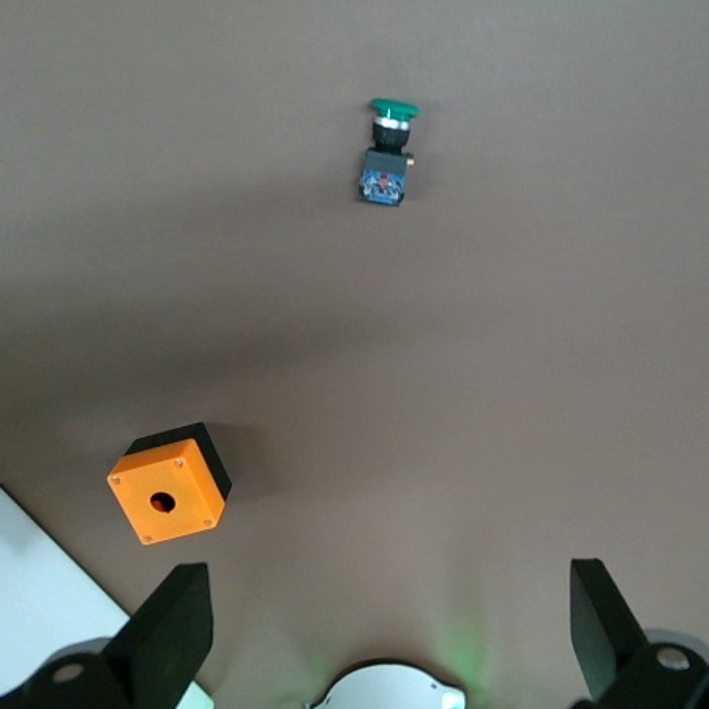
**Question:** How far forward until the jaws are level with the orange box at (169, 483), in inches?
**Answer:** 14 inches

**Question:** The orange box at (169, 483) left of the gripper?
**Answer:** yes

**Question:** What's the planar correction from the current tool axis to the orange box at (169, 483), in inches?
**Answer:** left by 8 inches, down by 4 inches

